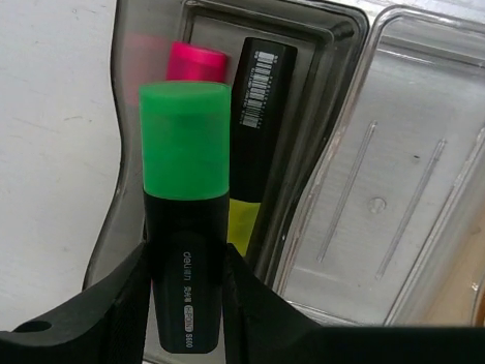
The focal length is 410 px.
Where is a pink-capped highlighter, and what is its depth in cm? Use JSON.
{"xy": [196, 61], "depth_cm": 17.8}
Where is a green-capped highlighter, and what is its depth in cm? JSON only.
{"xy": [185, 152], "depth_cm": 11.6}
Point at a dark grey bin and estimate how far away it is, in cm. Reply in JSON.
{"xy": [130, 184], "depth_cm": 18.9}
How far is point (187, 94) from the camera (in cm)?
10.9
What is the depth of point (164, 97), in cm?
11.0
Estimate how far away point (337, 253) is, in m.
0.217
